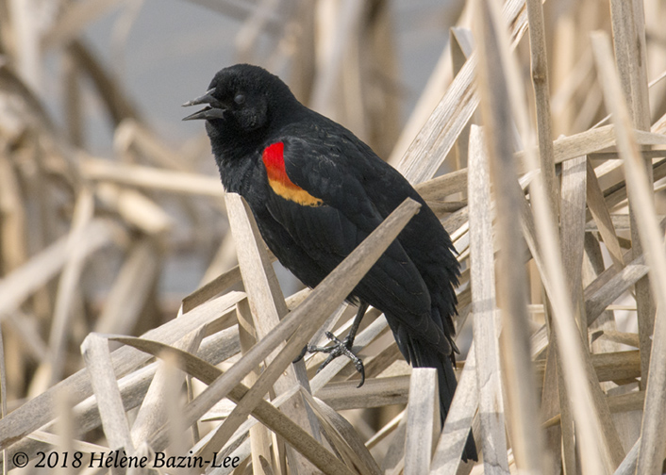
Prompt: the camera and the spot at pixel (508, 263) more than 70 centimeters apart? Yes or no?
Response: no

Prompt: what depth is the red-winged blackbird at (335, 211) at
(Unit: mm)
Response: 462 millimeters

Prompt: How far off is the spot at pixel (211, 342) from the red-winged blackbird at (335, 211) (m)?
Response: 0.089 meters

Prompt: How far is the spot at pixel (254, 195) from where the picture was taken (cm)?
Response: 48.4 centimeters

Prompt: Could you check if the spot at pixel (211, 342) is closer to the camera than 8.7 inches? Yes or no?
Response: no

